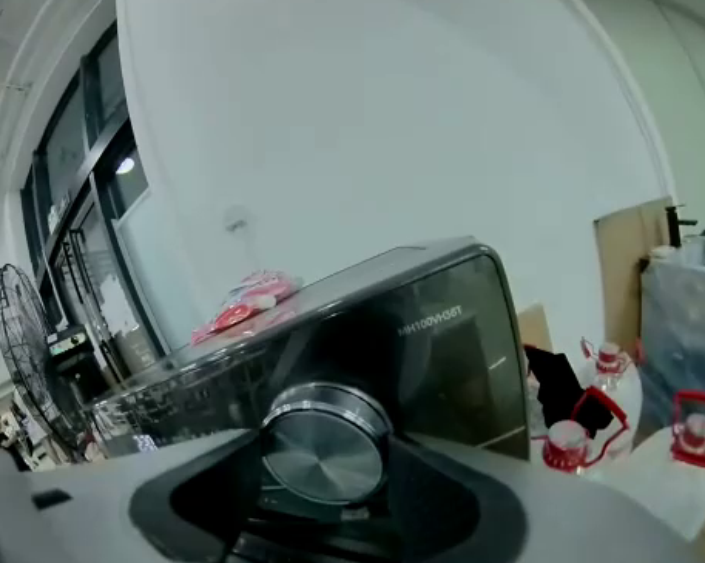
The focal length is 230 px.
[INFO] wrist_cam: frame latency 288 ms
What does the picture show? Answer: A close view of an appliance's dark glossy panel with a round silver knob, in a white-walled room with red-handled bottles to the right.
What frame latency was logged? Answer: 288 ms
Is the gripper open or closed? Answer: At least partly open
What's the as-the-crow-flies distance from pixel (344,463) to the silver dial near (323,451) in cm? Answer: Roughly 1.1 centimetres.
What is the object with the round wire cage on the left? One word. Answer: Fan
